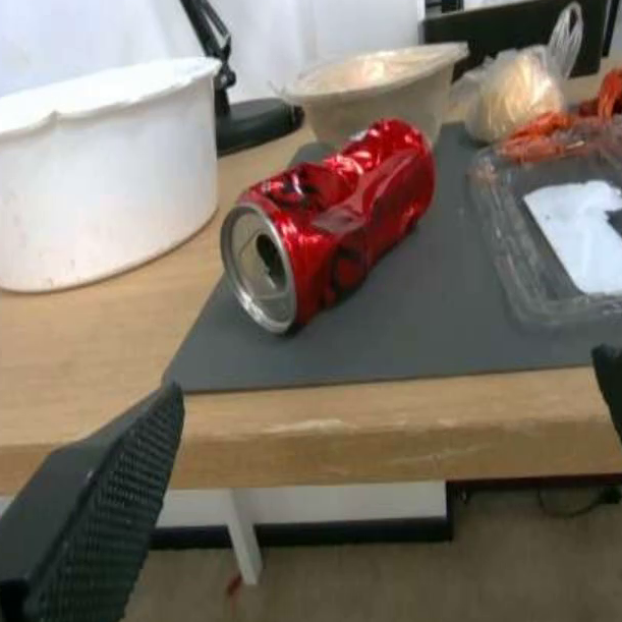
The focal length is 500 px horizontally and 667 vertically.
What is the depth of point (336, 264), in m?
0.261
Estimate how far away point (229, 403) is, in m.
0.237
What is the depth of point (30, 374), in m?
0.293
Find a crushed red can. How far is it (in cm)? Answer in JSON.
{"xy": [304, 234], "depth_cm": 24.5}
